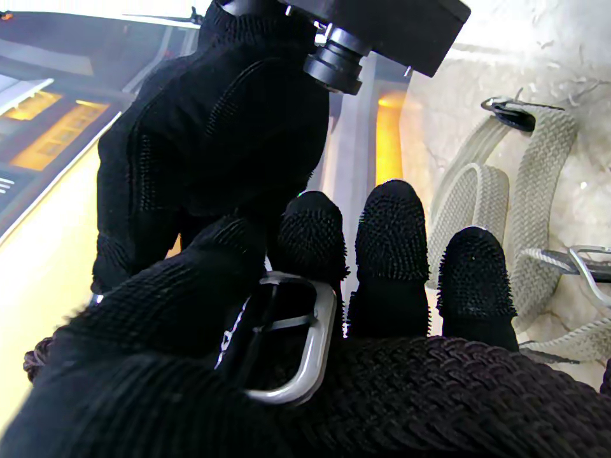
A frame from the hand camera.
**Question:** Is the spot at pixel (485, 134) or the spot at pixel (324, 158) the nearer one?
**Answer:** the spot at pixel (485, 134)

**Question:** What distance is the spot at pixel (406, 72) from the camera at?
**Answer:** 92.0 centimeters

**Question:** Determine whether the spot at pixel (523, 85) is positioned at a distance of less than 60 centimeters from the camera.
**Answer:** yes

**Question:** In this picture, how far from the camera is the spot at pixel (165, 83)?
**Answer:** 11.5 centimeters

